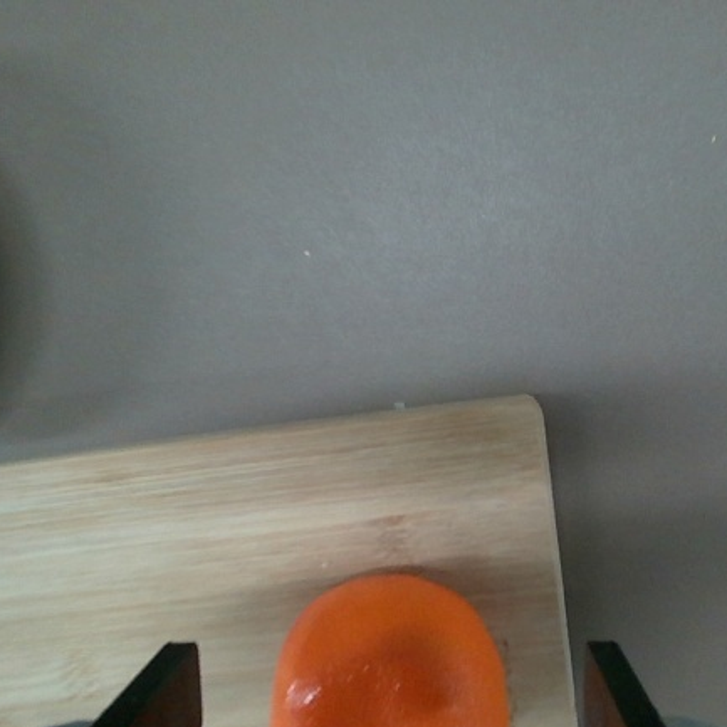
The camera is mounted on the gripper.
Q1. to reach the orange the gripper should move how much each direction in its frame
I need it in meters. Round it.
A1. left 0.00 metres, down 0.02 metres, forward 0.02 metres

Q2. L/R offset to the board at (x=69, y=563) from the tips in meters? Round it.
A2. left 0.12 metres

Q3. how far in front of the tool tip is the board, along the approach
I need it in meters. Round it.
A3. 0.07 metres

